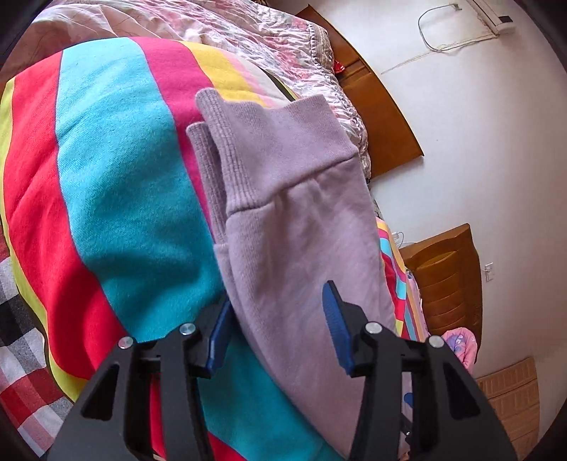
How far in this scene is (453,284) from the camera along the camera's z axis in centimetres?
130.1

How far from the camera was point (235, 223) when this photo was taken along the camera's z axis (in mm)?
90

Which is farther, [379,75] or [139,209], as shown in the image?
[379,75]

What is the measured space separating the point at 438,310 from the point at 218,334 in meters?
1.97

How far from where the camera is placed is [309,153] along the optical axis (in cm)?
13.7

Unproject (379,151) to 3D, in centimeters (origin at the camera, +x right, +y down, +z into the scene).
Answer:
(68.7, -57.6, 136.7)

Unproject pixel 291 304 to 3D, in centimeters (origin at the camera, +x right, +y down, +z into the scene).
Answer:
(0.4, 3.8, 11.2)

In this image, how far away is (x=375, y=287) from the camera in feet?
0.60

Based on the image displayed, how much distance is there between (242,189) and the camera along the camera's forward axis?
9.1 centimetres

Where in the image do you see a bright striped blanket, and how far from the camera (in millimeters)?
[106,184], 67 millimeters

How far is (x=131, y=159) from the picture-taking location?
0.257ft

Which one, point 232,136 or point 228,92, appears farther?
point 228,92

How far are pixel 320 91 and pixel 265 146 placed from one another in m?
1.21

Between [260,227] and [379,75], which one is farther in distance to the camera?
[379,75]

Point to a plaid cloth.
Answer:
(21, 355)

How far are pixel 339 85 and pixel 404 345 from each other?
5.225 feet

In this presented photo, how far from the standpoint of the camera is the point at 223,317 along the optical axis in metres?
0.08

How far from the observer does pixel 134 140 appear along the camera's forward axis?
8.0 cm

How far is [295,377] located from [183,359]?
0.07 metres
